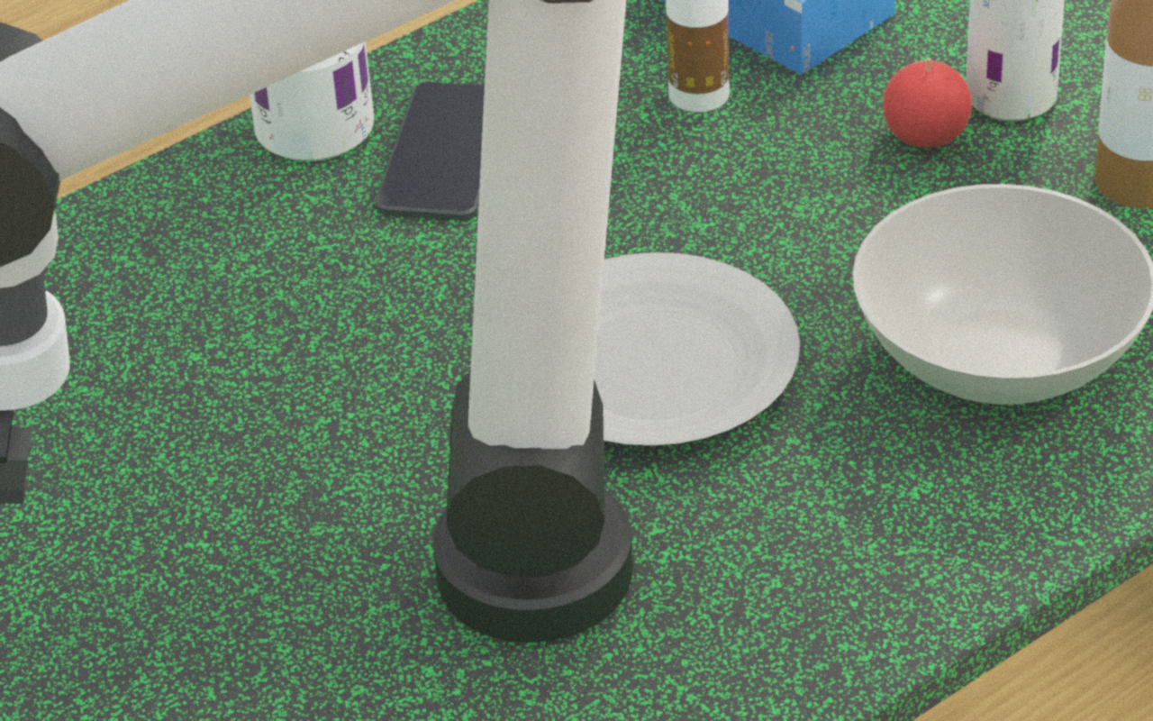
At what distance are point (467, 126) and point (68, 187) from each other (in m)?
1.08

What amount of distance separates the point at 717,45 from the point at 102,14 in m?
0.65

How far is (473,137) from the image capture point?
2073 millimetres

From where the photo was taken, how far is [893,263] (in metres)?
1.91

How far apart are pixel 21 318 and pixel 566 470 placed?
0.999 feet

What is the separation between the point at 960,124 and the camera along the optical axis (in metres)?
2.03

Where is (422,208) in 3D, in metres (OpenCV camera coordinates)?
(-0.103, -0.102, 2.017)

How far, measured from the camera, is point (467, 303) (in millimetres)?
1953

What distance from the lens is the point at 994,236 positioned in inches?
75.94

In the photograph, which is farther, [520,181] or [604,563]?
[604,563]

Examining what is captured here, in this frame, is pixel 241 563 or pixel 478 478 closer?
pixel 478 478

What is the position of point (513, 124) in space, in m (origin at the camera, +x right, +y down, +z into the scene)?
(-0.031, -0.118, 1.513)

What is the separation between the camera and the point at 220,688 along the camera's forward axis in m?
1.71

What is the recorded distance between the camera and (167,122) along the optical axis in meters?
1.50

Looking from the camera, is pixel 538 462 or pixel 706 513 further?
pixel 706 513

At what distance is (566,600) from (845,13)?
1.978 feet

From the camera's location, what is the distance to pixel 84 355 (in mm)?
1931
